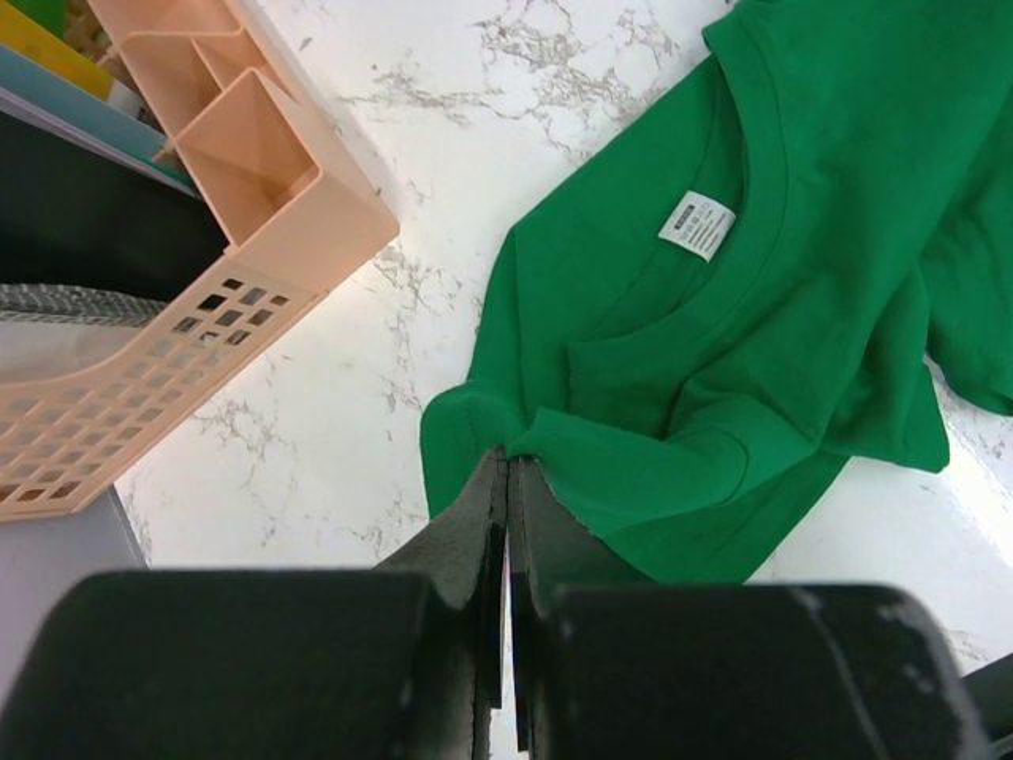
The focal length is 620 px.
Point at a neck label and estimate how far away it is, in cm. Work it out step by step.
Pixel: (697, 224)
Edges: (672, 211), (722, 239)
Size in the image = sqrt((722 - 672)**2 + (239 - 211)**2) = 57 px
Physical size ~ 3.2 cm
Depth = focal length * physical size / size in the image = 620 * 3.2 / 57 = 34.8 cm
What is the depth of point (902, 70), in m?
0.31
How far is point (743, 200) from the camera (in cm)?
32.2
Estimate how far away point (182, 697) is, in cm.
3.0
